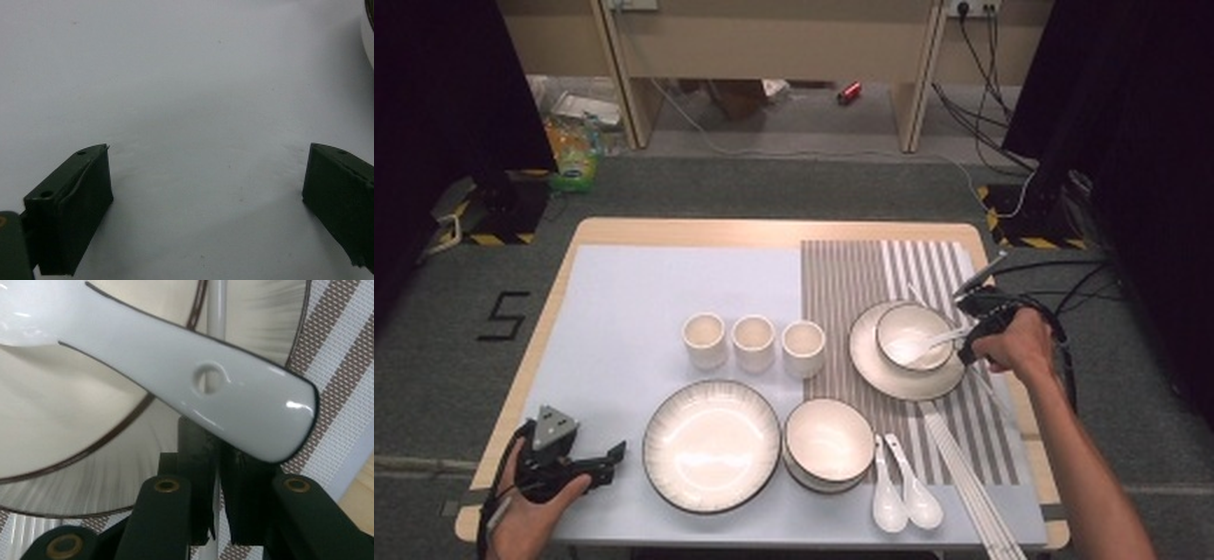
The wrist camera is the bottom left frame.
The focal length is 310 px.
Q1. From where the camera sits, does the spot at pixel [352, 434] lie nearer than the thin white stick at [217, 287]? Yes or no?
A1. No

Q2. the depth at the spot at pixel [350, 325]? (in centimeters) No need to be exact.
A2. 14 centimeters from the camera.

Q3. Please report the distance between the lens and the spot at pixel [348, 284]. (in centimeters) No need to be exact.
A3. The spot at pixel [348, 284] sits about 13 centimeters away.

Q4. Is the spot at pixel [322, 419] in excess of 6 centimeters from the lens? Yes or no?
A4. Yes

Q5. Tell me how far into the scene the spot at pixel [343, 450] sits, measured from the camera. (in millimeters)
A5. It's about 145 millimeters away.

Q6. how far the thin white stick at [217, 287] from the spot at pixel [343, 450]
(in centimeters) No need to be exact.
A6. I'd say 10 centimeters.

